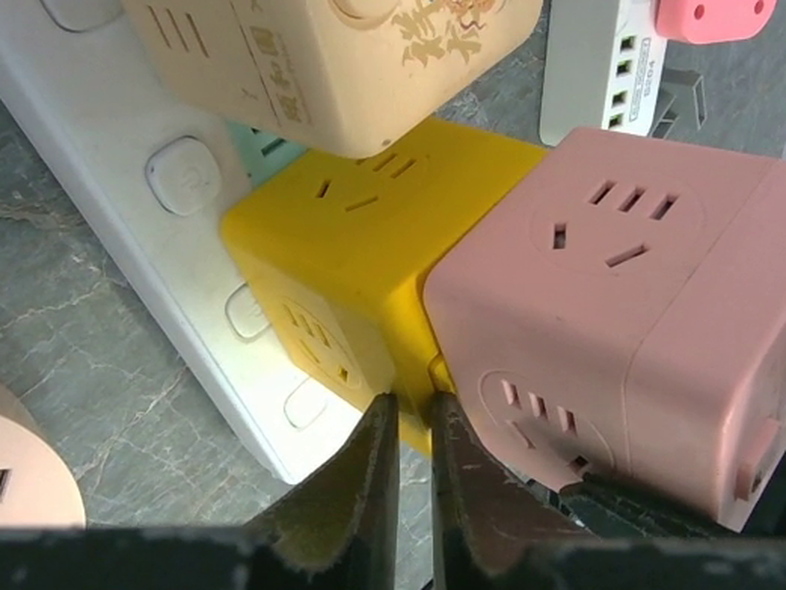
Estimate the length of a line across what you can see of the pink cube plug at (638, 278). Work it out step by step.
Physical span: about 6.7 cm
Endpoints: (597, 473), (667, 142)
Span in pixels = sqrt((667 - 597)^2 + (473 - 142)^2) = 338 px
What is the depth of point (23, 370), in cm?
16.5
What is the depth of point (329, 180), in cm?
15.3
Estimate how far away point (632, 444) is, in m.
0.11
